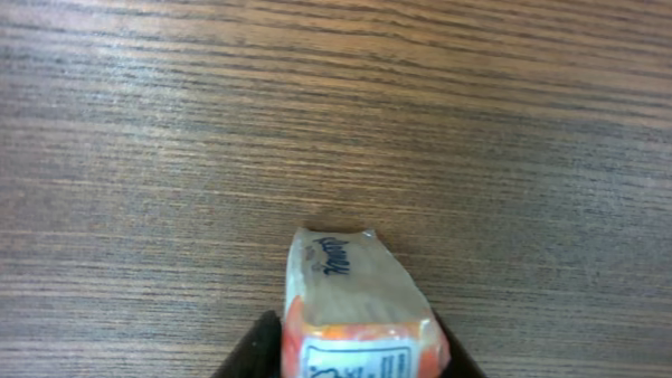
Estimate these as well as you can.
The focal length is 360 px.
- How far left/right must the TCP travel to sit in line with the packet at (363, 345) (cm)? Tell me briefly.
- Close to 0.2cm to the right.
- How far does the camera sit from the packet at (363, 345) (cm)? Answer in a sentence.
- The packet at (363, 345) sits about 6.4cm away.
